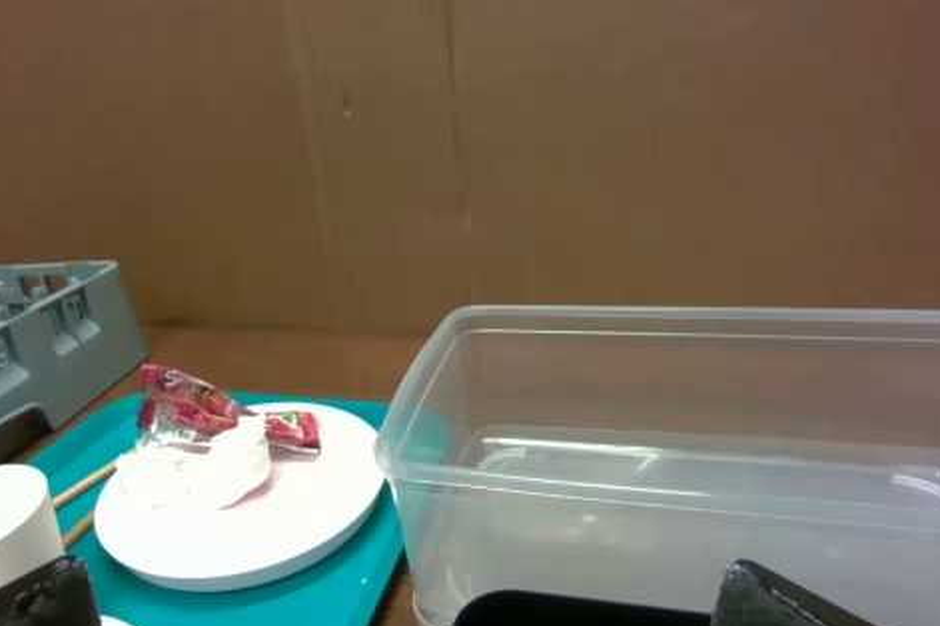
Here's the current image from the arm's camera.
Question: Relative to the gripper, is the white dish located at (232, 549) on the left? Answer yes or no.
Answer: yes

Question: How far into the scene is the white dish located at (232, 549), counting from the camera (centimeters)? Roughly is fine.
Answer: 38 cm

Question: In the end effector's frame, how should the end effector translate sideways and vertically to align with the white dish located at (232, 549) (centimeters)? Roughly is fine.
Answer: left by 10 cm / down by 19 cm

